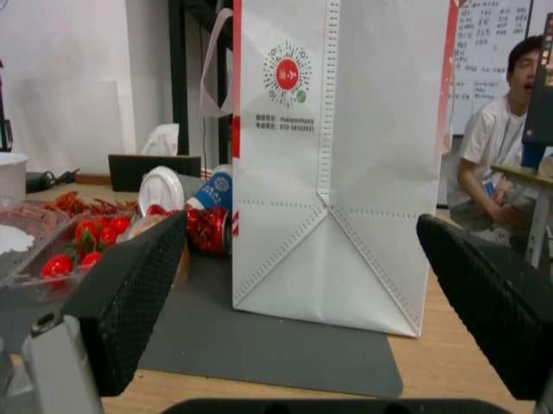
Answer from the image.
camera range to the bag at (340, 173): 259mm
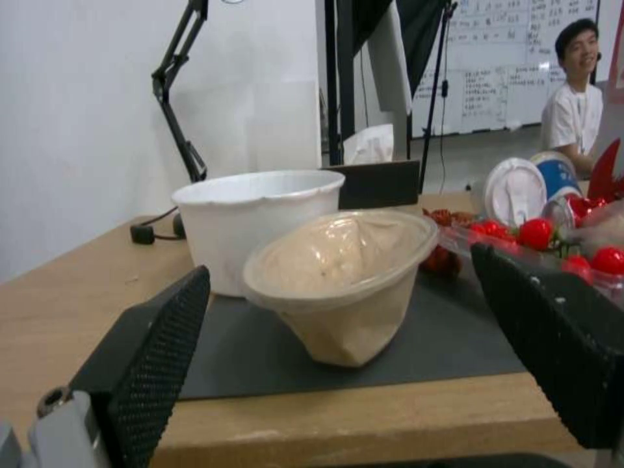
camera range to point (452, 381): 221mm
